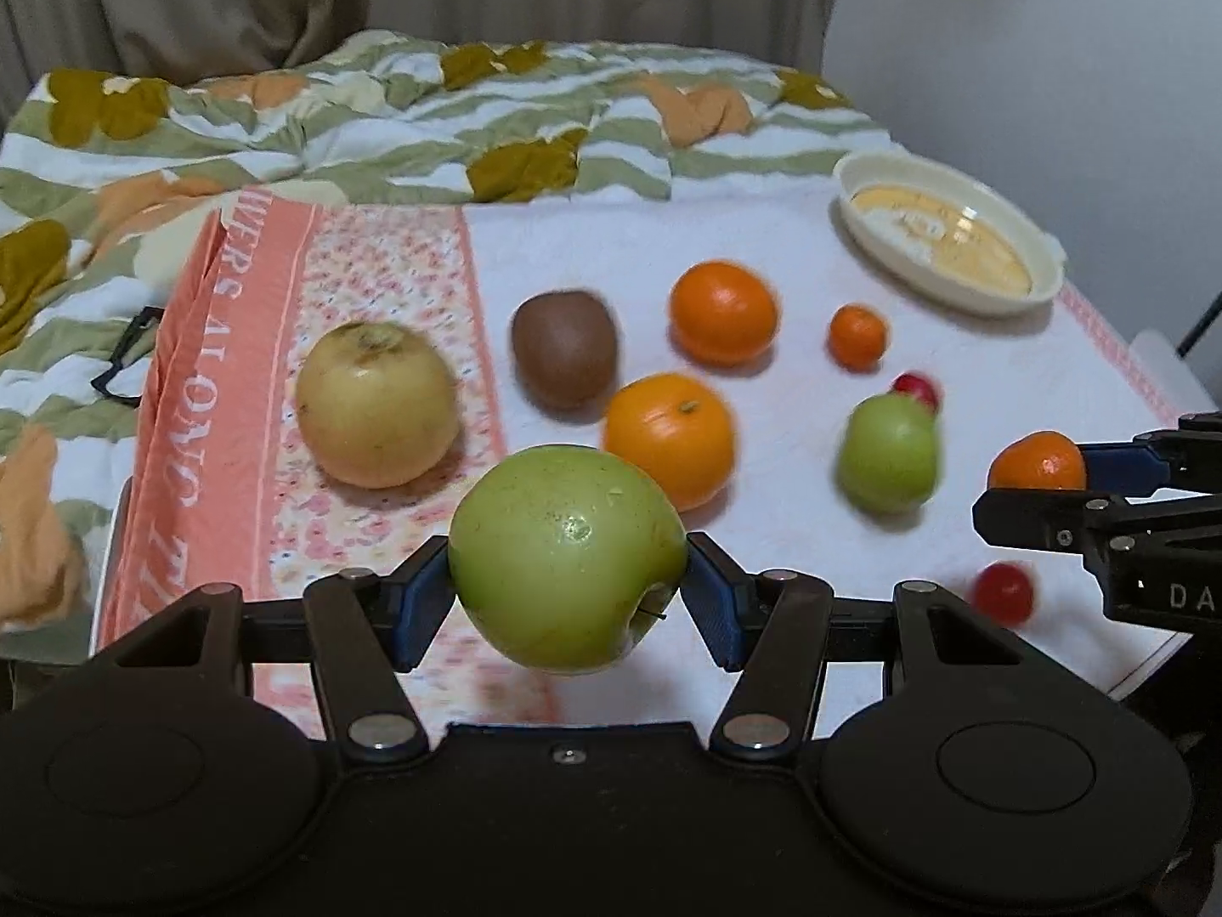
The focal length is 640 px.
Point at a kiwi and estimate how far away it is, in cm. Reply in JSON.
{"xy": [562, 331], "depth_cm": 29.1}
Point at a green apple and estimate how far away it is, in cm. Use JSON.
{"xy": [567, 554], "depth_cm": 12.2}
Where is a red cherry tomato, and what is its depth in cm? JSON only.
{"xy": [1001, 592], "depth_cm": 21.8}
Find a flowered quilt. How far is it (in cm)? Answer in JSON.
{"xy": [42, 224], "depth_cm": 65.4}
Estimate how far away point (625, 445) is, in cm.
24.8
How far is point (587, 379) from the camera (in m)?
0.288
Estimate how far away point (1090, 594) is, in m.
0.233
